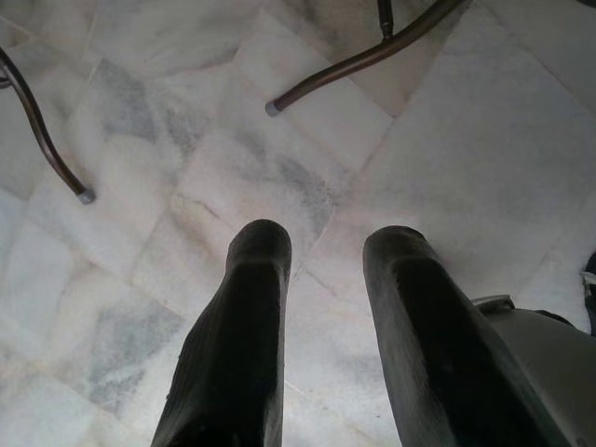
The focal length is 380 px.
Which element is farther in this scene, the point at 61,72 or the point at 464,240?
the point at 61,72

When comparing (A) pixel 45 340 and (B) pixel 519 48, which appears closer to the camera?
(B) pixel 519 48

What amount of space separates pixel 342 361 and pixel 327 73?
0.48 metres

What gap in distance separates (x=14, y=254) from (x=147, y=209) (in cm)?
31.7

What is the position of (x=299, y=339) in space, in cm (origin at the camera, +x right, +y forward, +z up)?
(-0.4, 67.4, -20.6)

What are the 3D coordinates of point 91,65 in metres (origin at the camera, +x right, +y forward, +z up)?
(-0.436, 0.774, 0.329)

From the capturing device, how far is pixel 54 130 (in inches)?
30.44

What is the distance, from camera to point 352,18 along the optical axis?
0.67 metres

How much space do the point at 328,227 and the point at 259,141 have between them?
8.01 inches

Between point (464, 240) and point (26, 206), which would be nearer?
point (464, 240)

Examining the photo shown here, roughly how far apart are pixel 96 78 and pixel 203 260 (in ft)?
1.46

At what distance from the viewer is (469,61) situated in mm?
631

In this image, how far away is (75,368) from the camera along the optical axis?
29.51 inches

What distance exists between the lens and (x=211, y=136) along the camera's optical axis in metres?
0.71

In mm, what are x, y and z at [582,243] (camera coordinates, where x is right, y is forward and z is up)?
(450, 599, -31)

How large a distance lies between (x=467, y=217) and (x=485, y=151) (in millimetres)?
114

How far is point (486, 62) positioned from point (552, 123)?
0.15 meters

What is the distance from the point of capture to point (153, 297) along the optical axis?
0.72 metres

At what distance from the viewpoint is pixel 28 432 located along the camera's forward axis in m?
0.77

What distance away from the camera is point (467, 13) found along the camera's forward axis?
0.64 metres

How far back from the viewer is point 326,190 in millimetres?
665
